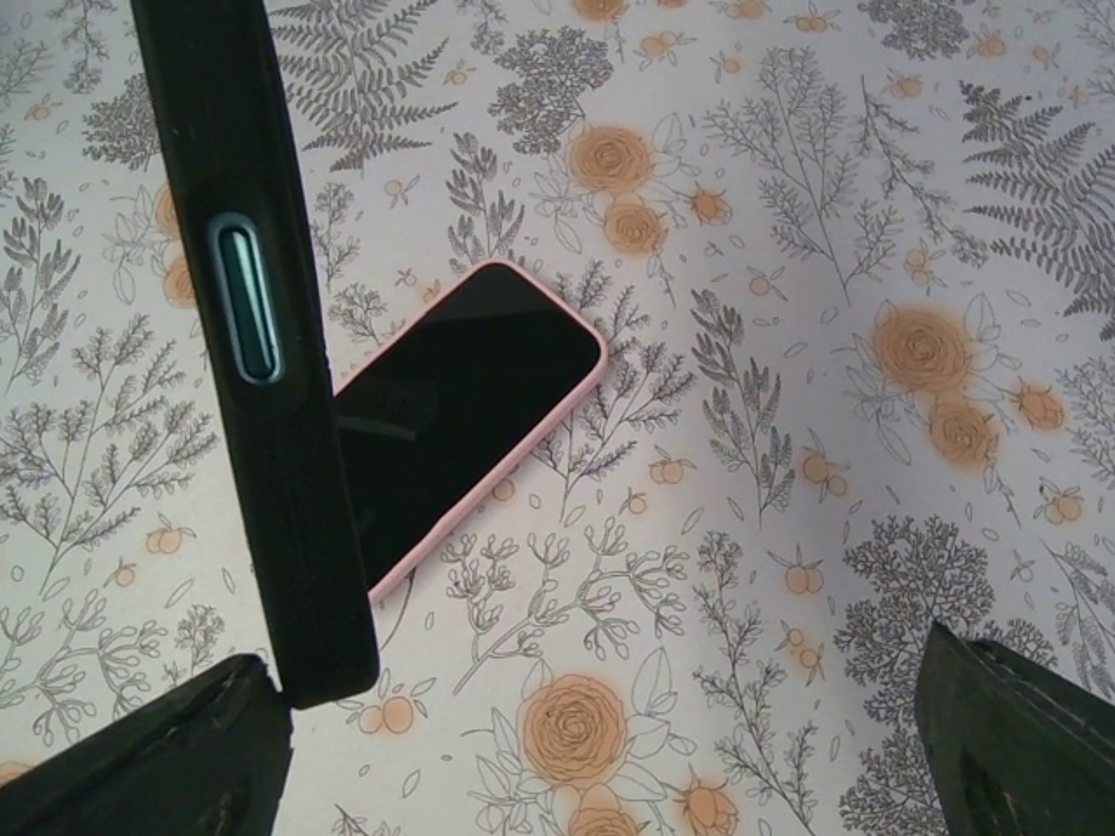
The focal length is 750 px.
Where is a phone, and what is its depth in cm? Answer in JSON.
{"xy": [450, 404], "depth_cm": 30.6}
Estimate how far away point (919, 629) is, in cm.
29.2
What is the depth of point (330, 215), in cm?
34.9
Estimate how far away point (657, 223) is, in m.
0.354
